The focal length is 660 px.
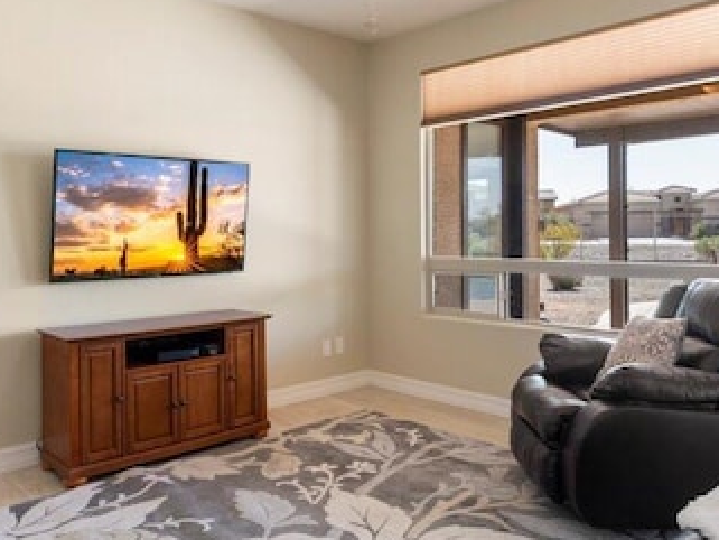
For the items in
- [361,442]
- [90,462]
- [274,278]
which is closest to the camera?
[90,462]

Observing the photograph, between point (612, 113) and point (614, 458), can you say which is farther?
point (612, 113)

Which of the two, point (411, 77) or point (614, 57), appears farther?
point (411, 77)

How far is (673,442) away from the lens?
276cm

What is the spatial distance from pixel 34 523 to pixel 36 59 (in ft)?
8.13

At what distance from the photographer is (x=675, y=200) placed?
4091mm

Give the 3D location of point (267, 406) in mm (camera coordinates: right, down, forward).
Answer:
(-640, 934, 4550)

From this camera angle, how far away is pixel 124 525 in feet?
9.58

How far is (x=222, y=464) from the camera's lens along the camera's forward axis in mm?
3672

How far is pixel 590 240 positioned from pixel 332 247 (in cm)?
194

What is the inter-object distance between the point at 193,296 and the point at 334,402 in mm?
1381

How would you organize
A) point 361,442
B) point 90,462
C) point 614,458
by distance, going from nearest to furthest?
point 614,458 < point 90,462 < point 361,442

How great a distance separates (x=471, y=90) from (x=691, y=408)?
286 cm

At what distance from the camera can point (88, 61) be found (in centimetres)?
386

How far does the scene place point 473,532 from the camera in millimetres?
2887

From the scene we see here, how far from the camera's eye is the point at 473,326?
16.0ft

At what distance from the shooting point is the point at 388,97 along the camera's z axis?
17.7ft

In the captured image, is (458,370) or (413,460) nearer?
(413,460)

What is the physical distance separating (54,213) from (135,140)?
0.74 metres

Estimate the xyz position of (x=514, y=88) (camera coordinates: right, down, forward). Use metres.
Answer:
(1.08, -1.28, 4.66)

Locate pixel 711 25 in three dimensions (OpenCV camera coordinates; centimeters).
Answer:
(197, -138, 378)

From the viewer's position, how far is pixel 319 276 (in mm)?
5202

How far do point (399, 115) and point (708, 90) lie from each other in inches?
87.4
